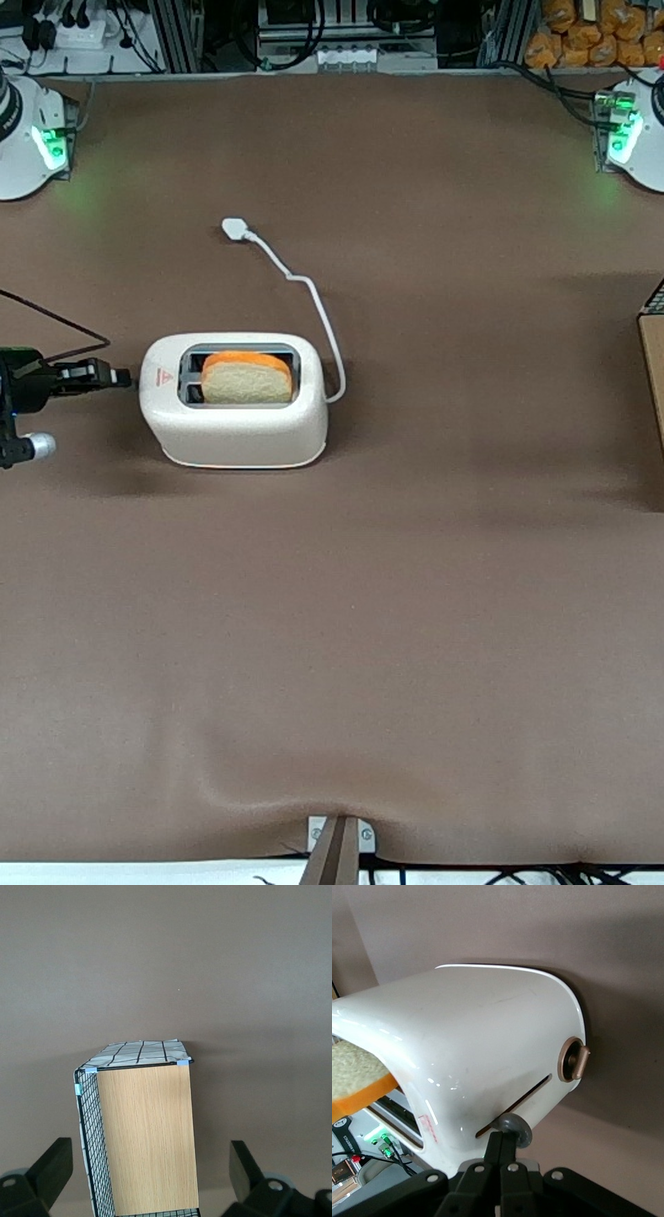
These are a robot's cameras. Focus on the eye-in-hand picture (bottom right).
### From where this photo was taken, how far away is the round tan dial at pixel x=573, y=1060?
22.2 cm.

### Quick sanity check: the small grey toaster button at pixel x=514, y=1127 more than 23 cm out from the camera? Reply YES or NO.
NO.

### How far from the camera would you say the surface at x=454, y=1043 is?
16.1 cm.

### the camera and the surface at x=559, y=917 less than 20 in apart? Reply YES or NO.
YES.

